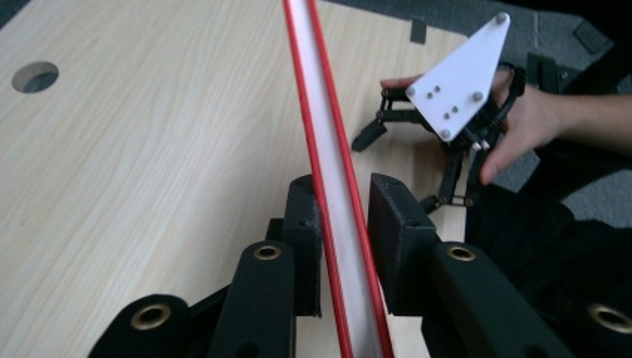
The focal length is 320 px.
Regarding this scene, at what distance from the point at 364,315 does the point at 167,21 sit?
0.480 metres

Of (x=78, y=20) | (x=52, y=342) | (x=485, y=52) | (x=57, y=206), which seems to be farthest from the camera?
(x=78, y=20)

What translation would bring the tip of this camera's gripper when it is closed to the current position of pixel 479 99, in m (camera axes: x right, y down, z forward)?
(0.110, -0.066, 0.123)

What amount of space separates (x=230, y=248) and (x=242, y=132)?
0.435ft

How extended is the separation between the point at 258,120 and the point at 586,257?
1.353 feet

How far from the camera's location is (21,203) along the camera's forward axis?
0.314 metres

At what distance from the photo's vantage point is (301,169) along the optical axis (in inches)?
13.81

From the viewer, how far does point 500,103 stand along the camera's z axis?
27.9 cm

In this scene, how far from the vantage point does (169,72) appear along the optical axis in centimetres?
39.6

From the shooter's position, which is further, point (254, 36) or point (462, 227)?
point (254, 36)

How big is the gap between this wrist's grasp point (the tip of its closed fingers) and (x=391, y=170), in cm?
25.4

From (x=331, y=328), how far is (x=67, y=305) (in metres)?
0.230

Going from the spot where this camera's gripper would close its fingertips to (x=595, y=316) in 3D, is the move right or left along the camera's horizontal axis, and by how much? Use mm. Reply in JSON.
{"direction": "right", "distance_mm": 39}

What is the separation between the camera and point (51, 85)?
387mm

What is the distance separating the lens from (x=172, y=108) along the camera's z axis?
374 millimetres

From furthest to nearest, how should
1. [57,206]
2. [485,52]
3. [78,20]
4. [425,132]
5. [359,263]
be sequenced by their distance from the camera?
[78,20] → [425,132] → [57,206] → [485,52] → [359,263]

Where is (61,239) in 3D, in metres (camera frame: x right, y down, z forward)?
(-0.239, 0.057, 0.302)

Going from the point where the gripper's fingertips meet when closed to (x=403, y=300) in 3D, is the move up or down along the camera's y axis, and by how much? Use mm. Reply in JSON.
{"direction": "down", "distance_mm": 22}

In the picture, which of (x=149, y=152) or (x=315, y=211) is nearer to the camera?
(x=315, y=211)

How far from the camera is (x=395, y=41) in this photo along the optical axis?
44.8 centimetres

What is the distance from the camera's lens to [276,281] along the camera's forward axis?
0.202 feet

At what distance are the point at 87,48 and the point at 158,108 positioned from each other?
0.138m

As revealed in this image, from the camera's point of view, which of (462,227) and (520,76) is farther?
(462,227)

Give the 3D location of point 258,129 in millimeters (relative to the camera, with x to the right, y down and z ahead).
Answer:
(-66, -57, 370)

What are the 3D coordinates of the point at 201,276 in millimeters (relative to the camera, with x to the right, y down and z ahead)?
(-105, 90, 296)

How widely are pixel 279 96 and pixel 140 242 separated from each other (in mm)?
219

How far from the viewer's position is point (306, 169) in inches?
13.81
